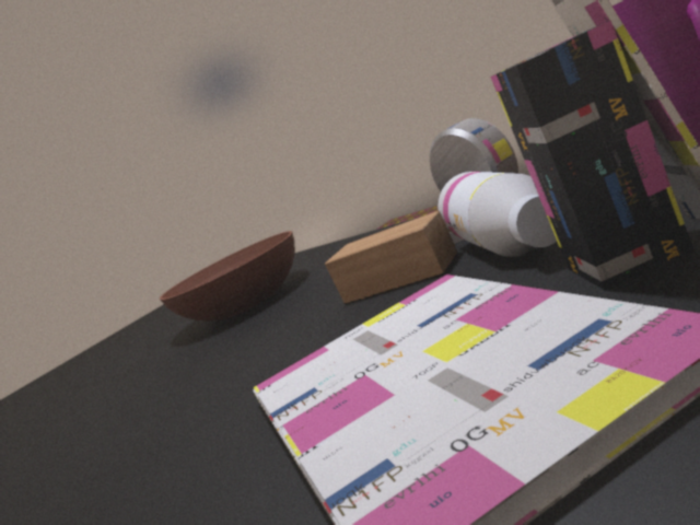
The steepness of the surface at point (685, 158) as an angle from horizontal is 78 deg.
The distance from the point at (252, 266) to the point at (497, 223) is 295 millimetres.
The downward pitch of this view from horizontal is 11 deg.
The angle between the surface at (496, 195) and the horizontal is 36 deg.
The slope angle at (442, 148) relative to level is 90 deg.
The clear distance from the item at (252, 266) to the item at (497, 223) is 201 millimetres.
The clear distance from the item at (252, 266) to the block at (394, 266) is 123 millimetres.
